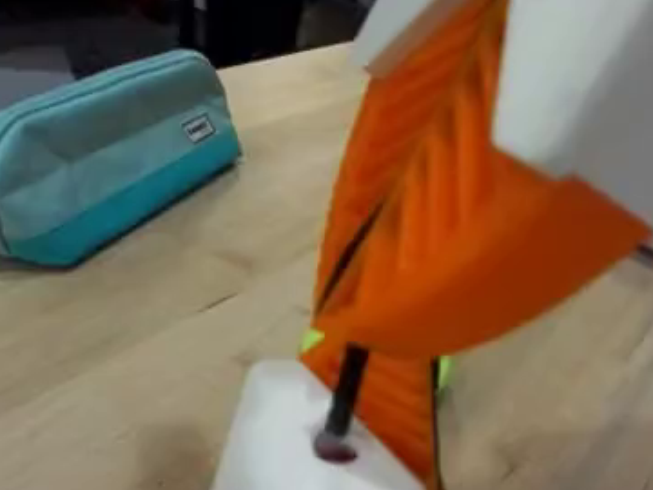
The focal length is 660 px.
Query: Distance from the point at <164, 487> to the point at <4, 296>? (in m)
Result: 0.165m.
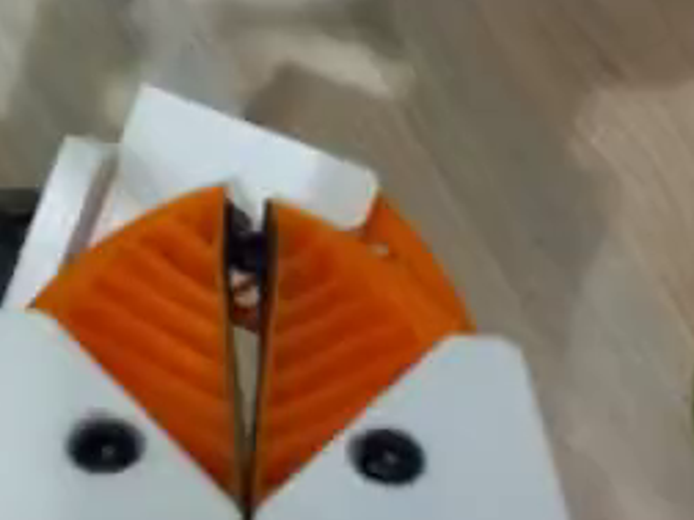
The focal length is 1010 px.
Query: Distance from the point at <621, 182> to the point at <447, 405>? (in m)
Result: 0.222m.
